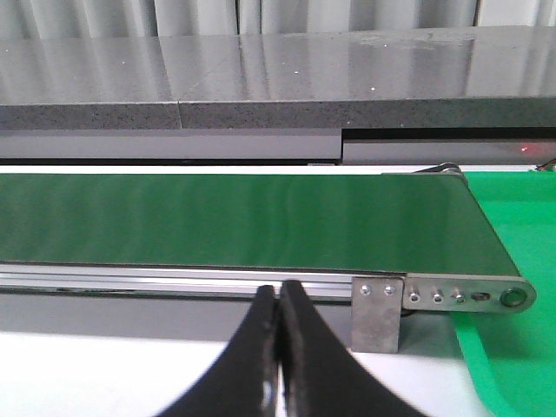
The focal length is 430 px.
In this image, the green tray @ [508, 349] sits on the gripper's right.
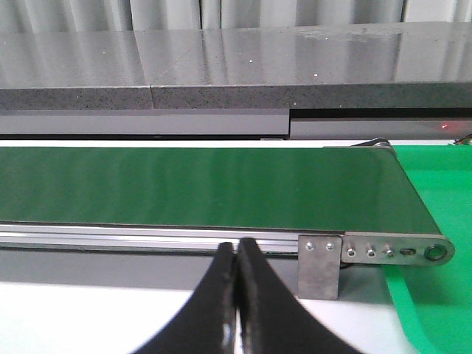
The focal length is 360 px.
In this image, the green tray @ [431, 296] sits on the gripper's right.
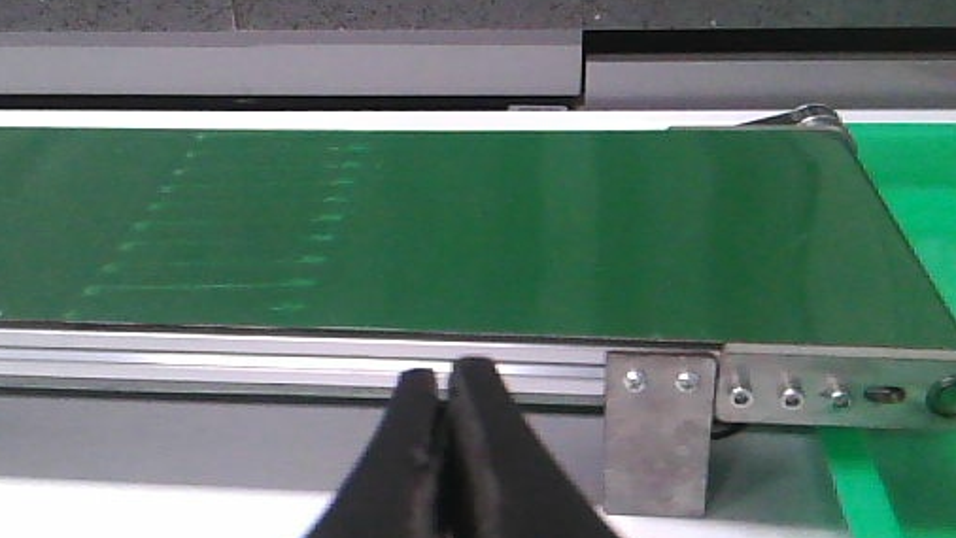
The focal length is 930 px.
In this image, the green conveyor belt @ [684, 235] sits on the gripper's right.
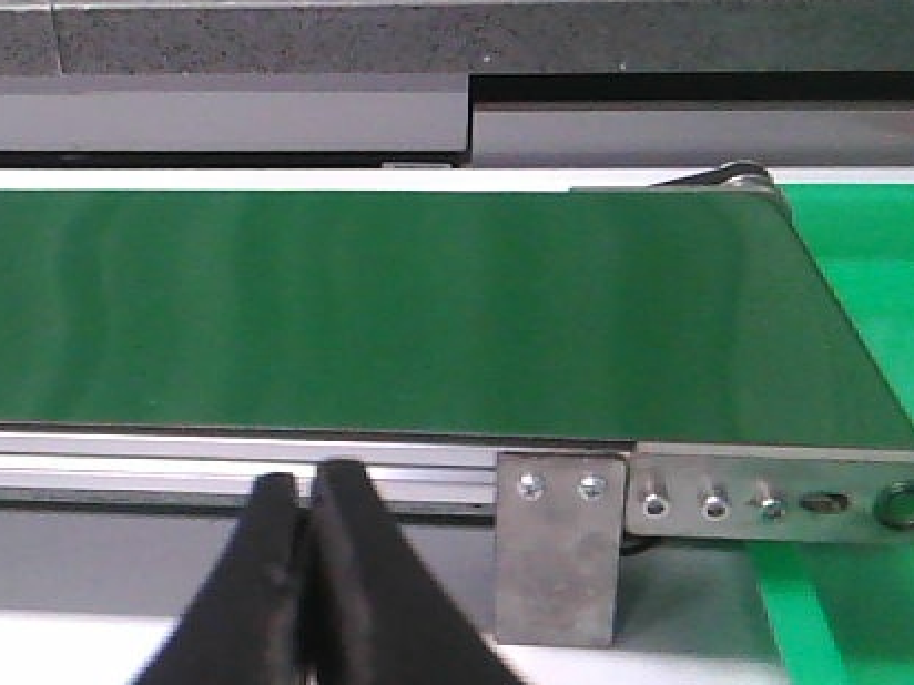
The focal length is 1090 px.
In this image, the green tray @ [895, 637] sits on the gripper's right.
